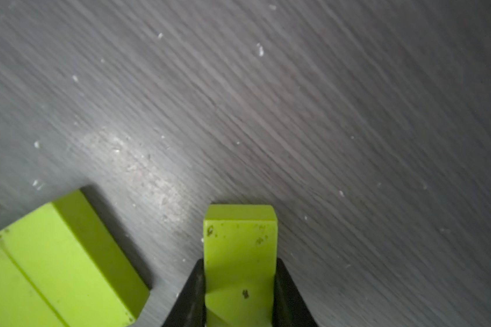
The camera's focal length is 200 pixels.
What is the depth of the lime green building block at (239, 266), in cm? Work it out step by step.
True size ≈ 2.9 cm
Edge pixels: (203, 266), (276, 266)
Size in pixels = 276 − 203 = 73 px
Depth = focal length × true size ÷ size in pixels = 200 × 2.9 ÷ 73 = 7.9 cm
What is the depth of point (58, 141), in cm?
8.2
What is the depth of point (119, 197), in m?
0.086
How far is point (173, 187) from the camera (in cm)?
8.5
